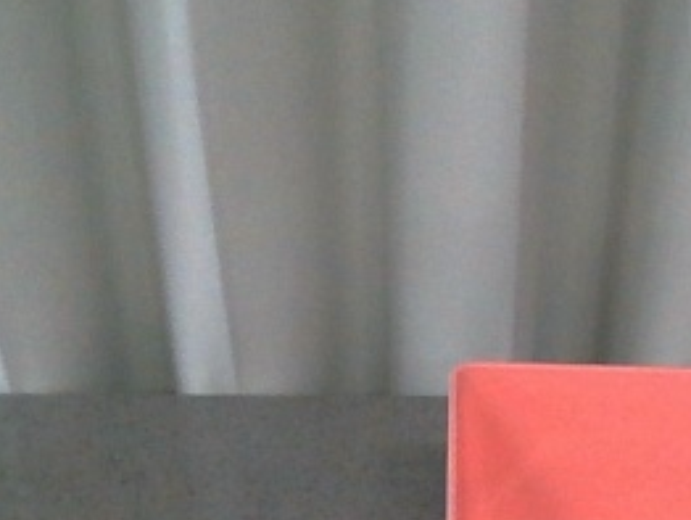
Measured from the camera, the spot at [11, 407] sits behind the spot at [621, 373] by 195 mm.
The spot at [594, 80] lies at roughly 668 mm from the camera.
By my estimate, the spot at [639, 25] is 647 mm from the camera.
Along the camera's viewing axis, the spot at [257, 117] is 675 mm out.
